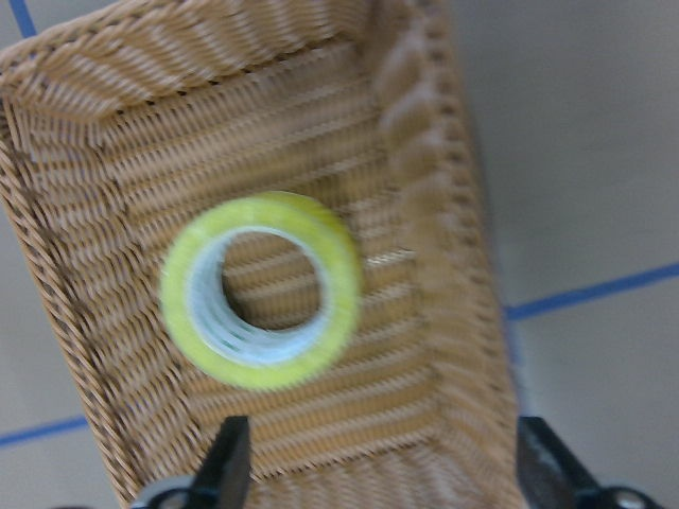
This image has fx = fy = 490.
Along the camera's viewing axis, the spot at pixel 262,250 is 31.4 centimeters out.
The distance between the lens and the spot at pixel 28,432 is 35.7 centimeters.
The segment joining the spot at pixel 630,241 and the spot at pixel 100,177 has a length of 33.0 centimeters.
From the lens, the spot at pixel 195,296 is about 28.0 centimeters away.
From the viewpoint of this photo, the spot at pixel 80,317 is 26.9 centimeters away.
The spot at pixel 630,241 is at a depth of 30.8 centimeters.
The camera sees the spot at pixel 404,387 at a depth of 33.1 centimeters.
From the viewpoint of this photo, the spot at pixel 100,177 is 29.9 centimeters away.
